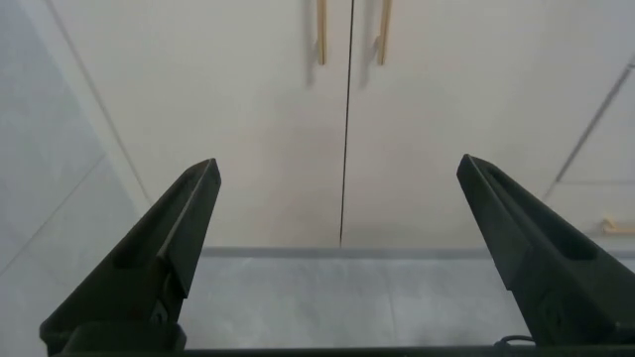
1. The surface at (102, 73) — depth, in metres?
0.47 m.
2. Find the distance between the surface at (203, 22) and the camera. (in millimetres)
420 mm.
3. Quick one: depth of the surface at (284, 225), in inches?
27 in.
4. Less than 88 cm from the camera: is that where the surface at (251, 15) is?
Yep.
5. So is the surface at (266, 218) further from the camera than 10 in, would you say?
Yep.
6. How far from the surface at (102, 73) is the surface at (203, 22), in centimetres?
19 cm.
